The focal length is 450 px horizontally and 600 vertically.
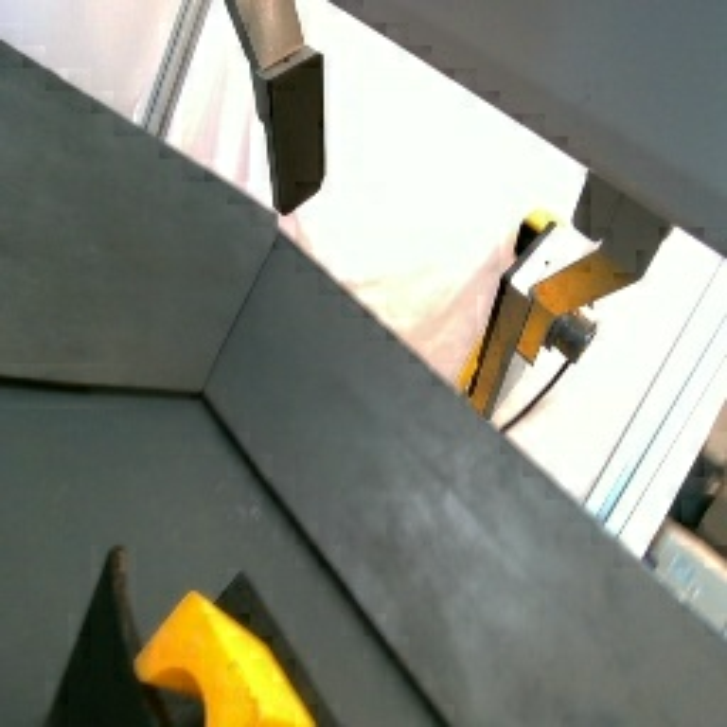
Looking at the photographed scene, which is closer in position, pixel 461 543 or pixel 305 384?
pixel 461 543

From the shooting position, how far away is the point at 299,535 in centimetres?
41.7

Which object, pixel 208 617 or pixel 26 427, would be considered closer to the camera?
pixel 208 617

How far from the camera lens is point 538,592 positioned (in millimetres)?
381

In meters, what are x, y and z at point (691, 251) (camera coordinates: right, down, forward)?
(0.362, -0.093, 0.474)

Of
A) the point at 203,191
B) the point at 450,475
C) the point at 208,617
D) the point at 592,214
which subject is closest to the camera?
the point at 592,214

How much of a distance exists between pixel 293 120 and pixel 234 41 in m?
0.833

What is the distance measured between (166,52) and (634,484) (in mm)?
982

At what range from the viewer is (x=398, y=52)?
0.665 m

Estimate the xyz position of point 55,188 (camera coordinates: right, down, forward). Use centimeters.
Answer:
(-25.5, -11.4, 37.5)

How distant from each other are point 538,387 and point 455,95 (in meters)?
0.319

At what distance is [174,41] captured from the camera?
88.5 centimetres

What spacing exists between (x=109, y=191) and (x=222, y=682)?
379 millimetres

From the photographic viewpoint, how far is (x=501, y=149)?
1.841 feet

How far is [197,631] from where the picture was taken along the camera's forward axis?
0.169 m

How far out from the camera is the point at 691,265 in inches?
18.63

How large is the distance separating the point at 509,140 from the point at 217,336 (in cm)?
40.2

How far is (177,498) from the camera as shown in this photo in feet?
1.169

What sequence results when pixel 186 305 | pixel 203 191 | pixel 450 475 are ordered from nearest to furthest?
pixel 450 475 → pixel 186 305 → pixel 203 191

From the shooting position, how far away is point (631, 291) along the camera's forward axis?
1.633ft

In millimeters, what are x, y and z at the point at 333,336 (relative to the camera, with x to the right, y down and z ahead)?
(-25, -26, 526)

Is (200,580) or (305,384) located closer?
(200,580)

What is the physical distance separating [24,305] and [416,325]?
1.402 ft
